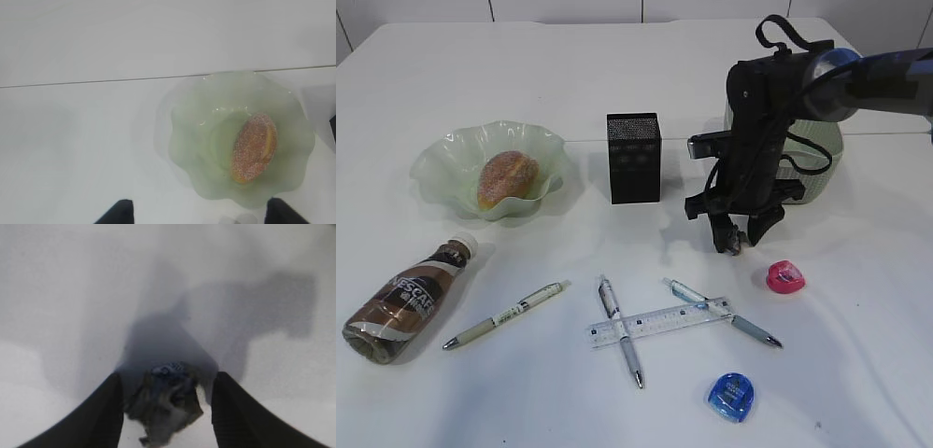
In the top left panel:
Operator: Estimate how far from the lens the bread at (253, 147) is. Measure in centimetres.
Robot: 44.7 cm, roughly.
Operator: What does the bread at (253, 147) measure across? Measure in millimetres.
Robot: It measures about 59 mm.
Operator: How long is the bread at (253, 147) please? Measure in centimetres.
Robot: Best guess, 11.6 cm.
